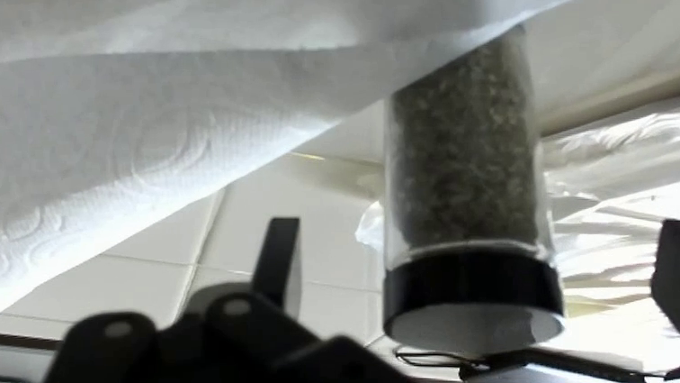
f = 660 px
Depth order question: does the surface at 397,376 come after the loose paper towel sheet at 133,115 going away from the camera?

no

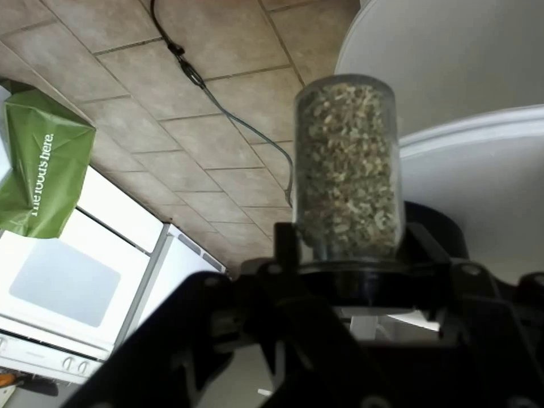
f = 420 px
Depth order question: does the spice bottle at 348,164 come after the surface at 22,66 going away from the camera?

no

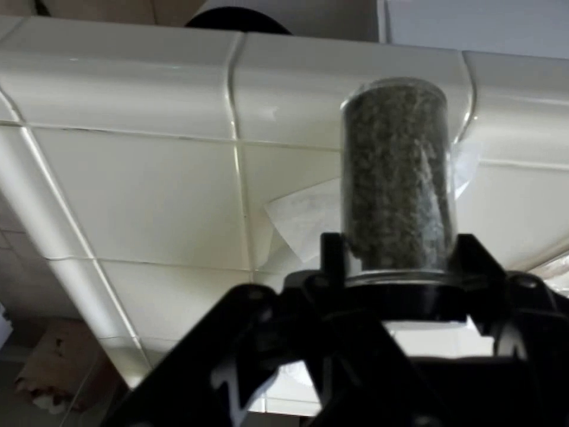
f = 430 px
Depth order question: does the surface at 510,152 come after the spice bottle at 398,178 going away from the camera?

yes

